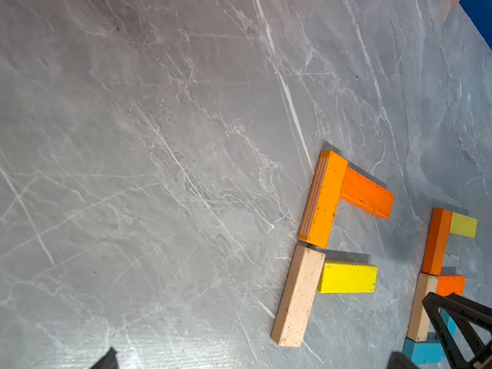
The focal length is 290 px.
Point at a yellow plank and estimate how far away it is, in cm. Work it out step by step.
Position in the image: (344, 276)
Endpoints: (346, 292), (348, 262)
Span in the image = sqrt((348 - 346)^2 + (292 - 262)^2) = 30 px
True span ≈ 3.1 cm
Distance = focal length * true span / span in the image = 290 * 3.1 / 30 = 30.0 cm
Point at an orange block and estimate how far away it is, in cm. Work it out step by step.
Position in the image: (330, 172)
Endpoints: (311, 243), (335, 153)
Span in the image = sqrt((335 - 311)^2 + (243 - 153)^2) = 93 px
True span ≈ 8.6 cm
Distance = focal length * true span / span in the image = 290 * 8.6 / 93 = 26.8 cm
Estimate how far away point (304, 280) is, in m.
0.272
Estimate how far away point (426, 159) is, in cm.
39.5
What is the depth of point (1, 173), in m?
0.160
